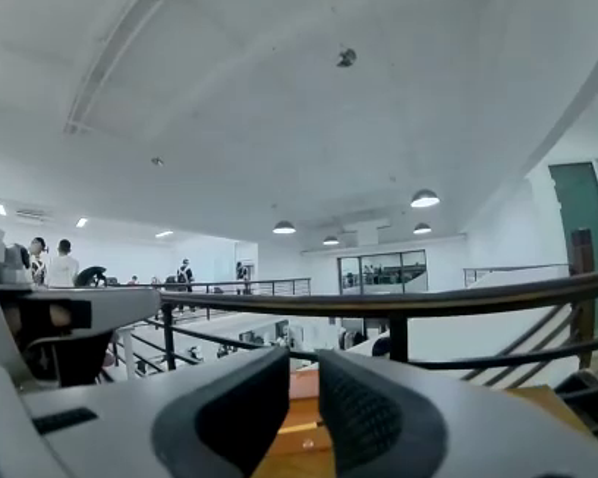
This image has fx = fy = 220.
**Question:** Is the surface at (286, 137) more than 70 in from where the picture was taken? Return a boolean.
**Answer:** True

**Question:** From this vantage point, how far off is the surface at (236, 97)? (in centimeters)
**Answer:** 251.5 cm

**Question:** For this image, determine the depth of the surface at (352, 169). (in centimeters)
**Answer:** 419.2 cm

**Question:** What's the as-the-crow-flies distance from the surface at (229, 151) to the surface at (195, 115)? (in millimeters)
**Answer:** 932 mm

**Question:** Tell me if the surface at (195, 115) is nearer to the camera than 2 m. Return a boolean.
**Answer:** False

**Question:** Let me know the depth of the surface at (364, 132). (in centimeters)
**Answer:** 318.3 cm

